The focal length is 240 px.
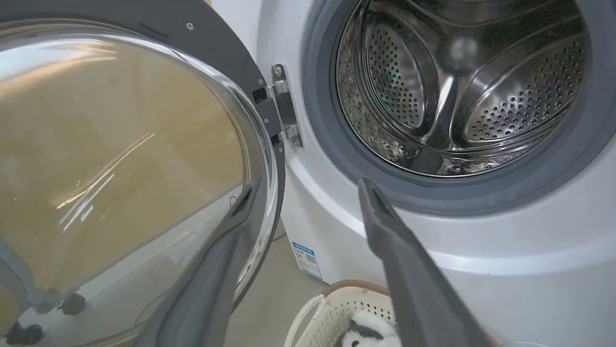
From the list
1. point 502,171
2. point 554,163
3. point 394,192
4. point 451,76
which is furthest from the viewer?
point 451,76

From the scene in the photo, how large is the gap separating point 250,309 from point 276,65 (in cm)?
58.8

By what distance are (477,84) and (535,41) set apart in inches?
4.73

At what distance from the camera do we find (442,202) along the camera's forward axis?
314 mm

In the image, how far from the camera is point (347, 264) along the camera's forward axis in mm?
487

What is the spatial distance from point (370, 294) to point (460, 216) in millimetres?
227

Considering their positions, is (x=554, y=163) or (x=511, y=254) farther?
(x=511, y=254)

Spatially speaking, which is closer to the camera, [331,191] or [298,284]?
[331,191]

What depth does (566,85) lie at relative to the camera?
1.367 feet

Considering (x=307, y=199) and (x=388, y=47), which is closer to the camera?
(x=307, y=199)

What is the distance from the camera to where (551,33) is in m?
0.40

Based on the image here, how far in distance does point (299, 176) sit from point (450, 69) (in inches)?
17.10

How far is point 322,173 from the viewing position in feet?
1.39

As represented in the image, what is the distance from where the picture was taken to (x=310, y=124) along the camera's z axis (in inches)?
15.17

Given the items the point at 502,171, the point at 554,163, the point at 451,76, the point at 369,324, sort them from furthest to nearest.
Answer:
the point at 451,76 > the point at 369,324 > the point at 502,171 > the point at 554,163

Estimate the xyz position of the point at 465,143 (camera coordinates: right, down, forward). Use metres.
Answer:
(0.406, -0.075, 0.591)

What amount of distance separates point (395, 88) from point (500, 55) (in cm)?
22.9

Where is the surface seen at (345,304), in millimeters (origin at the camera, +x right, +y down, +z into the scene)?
(77, 256, 457)

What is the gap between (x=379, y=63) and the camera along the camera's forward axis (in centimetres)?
62.5

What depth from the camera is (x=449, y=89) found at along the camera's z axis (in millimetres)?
553

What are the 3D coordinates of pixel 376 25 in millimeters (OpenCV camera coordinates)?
(177, -370, 581)

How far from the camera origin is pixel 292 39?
32.6 centimetres

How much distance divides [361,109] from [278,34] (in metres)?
0.37
